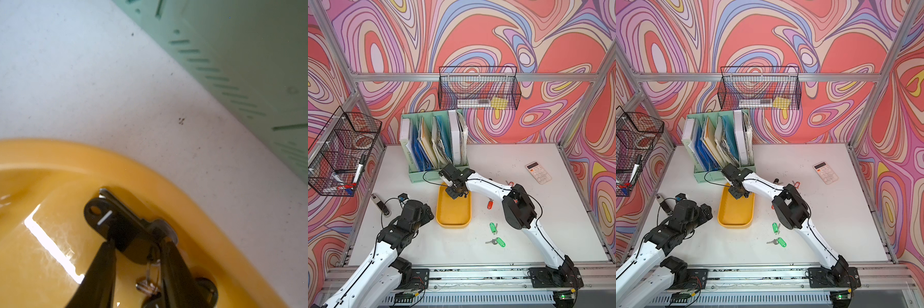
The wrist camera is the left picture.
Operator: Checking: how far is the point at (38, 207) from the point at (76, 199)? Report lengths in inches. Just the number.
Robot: 0.8
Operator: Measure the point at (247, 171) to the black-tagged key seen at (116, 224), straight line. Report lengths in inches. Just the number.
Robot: 3.5
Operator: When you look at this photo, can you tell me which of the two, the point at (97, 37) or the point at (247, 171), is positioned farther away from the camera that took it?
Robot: point at (247, 171)
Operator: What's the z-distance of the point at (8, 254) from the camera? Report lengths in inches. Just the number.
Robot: 3.5
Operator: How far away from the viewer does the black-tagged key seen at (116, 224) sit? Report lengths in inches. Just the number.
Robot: 3.6
